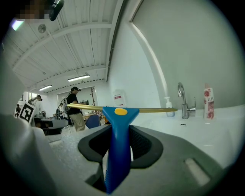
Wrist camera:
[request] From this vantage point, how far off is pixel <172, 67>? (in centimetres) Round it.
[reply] 45 centimetres
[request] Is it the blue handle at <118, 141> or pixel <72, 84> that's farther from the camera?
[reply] pixel <72, 84>
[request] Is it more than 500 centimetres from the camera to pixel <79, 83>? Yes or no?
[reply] no
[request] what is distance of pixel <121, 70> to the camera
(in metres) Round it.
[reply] 1.38 metres
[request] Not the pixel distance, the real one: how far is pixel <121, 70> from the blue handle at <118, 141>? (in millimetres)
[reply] 1498 millimetres
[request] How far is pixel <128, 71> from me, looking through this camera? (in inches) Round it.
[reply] 42 inches
